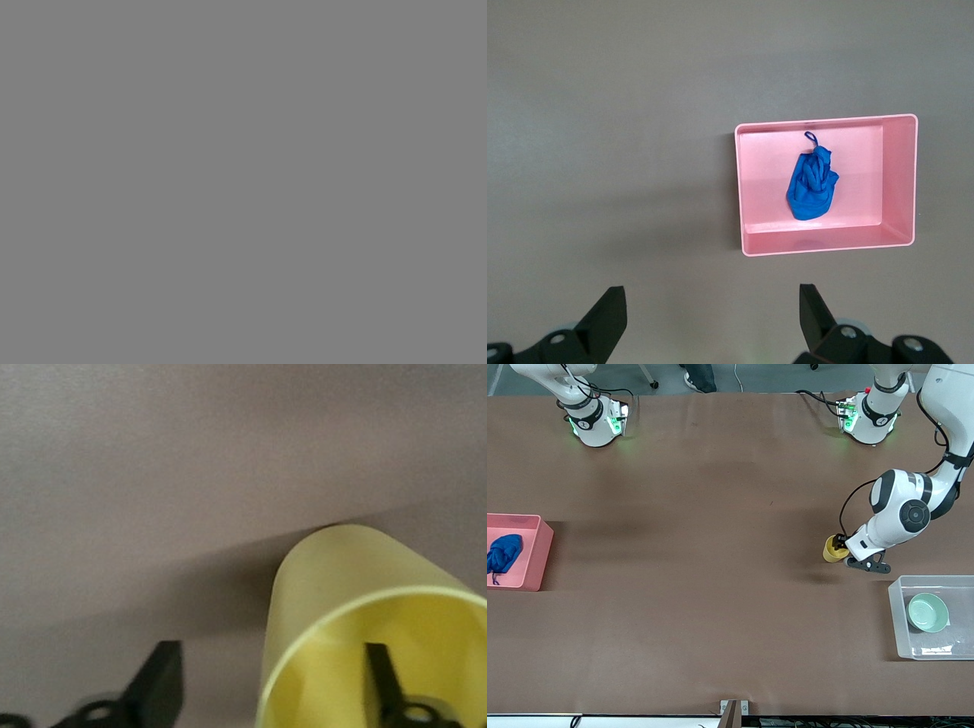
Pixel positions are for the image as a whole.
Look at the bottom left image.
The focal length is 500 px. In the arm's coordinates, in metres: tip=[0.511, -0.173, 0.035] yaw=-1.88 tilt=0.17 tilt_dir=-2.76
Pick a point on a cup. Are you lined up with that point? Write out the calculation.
Cup: pixel (402, 613)
Spot straight below the gripper: (271, 686)
Gap right in the image: about 0.055 m
Gap up in the image: about 0.005 m
Image right, in the arm's axes = (cos(yaw), sin(yaw)) = (cos(-1.88), sin(-1.88)) = (-0.304, -0.953)
Image up, in the arm's axes = (-sin(yaw), cos(yaw)) = (0.953, -0.304)
Move = gap right * image right + gap up * image up = 0.055 * (-0.304, -0.953) + 0.005 * (0.953, -0.304) = (-0.012, -0.054) m
Goal = tip + move = (0.511, -0.173) + (-0.012, -0.054) = (0.499, -0.227) m
Distance to move = sqrt((-0.012)^2 + (-0.054)^2) = 0.055 m
Lined up (within 0.02 m)? 0.055 >= 0.02, so no
